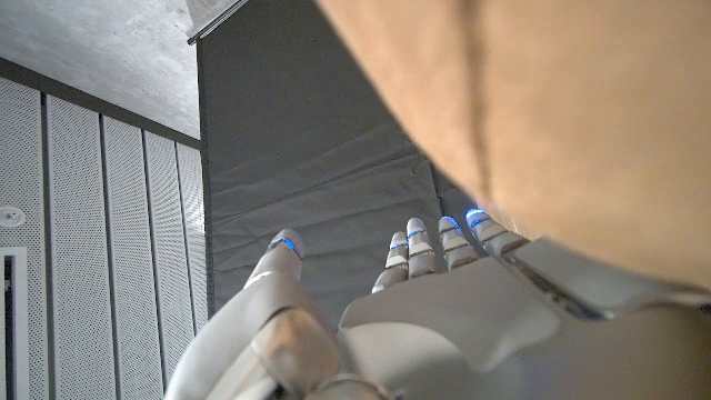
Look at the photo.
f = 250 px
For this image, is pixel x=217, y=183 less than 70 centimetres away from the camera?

No.

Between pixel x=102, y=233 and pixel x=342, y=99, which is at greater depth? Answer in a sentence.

That's pixel x=102, y=233.

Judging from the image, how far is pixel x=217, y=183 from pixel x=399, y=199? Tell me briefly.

Roughly 65.5 centimetres in a straight line.

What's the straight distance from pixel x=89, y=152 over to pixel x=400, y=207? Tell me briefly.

Looks like 149.7 centimetres.

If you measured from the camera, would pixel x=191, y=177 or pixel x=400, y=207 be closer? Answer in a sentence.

Pixel x=400, y=207 is closest.

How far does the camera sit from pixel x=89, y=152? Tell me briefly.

Close to 116.6 centimetres.

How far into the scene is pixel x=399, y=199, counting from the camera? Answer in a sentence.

Its depth is about 64.0 centimetres.

